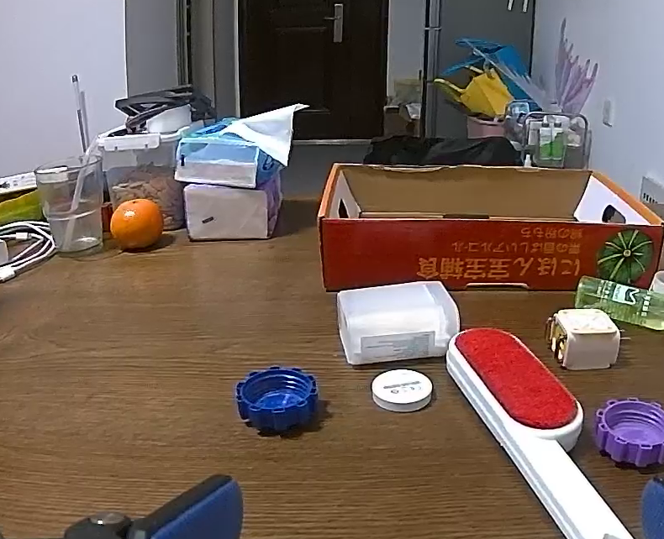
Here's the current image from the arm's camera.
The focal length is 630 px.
The lint brush at (524, 417) appears at a camera distance of 13.5 inches.
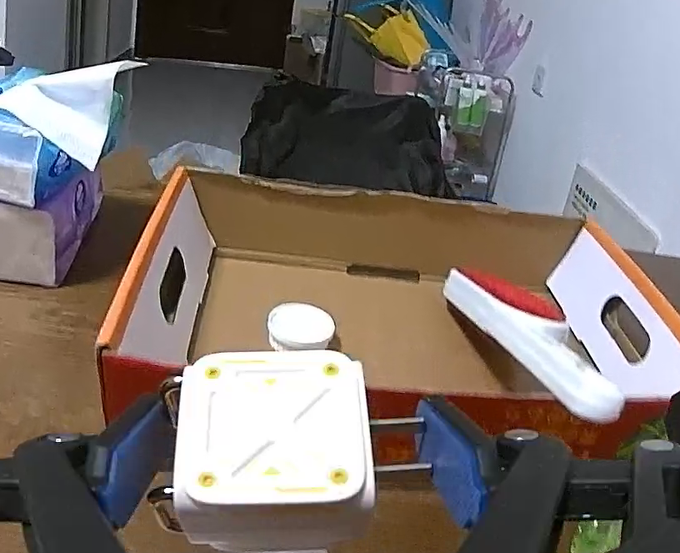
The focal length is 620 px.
Pixel (137, 6) appears at a camera distance of 162.9 inches.
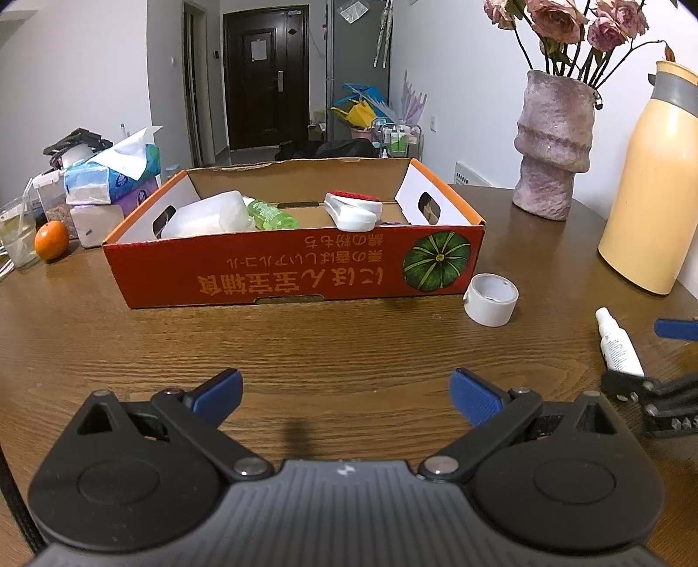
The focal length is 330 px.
The white container at (210, 216) appears at a camera distance of 11.6 inches.
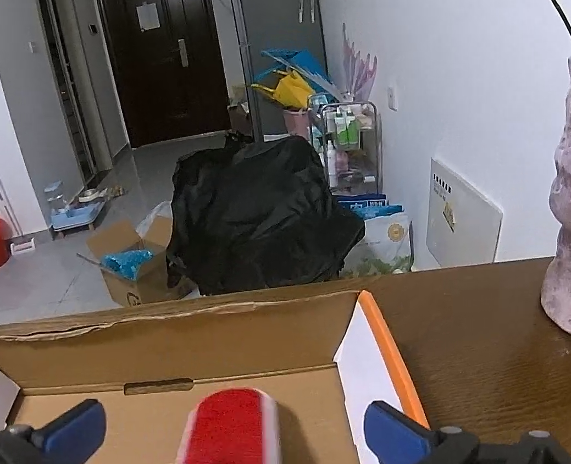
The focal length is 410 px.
The open cardboard box at (159, 346) appears at a camera distance of 10.9 inches.
